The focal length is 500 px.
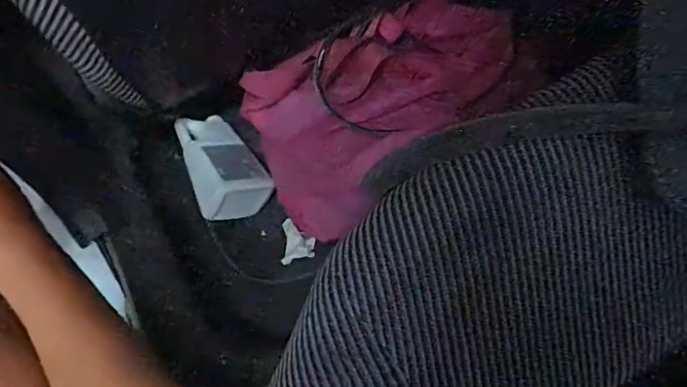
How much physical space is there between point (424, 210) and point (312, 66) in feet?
1.114

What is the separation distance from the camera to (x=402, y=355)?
0.307 m

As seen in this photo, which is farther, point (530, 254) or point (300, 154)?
point (300, 154)

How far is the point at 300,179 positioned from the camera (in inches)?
24.47

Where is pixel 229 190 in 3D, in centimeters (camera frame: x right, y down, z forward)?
(-13.8, -0.4, 61.4)

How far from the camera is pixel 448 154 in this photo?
357 millimetres

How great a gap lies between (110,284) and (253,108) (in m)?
0.267

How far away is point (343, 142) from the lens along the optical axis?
595mm

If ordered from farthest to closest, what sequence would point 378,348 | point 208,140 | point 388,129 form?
point 208,140 > point 388,129 > point 378,348

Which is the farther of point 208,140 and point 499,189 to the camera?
point 208,140

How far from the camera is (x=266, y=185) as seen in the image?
0.637 m

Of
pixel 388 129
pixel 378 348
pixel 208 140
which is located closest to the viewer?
pixel 378 348

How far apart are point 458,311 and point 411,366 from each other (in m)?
0.045

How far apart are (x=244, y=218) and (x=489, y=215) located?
0.410m

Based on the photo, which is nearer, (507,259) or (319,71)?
(507,259)

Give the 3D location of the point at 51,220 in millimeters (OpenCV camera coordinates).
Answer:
(-294, 27, 508)

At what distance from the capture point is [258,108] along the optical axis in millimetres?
641

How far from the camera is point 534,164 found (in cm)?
33.0

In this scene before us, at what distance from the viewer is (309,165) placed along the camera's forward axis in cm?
61.4

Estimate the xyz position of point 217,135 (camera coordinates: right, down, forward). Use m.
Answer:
(-0.168, -0.078, 0.674)

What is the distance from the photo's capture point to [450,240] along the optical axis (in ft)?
1.048

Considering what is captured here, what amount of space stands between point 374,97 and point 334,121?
0.056m
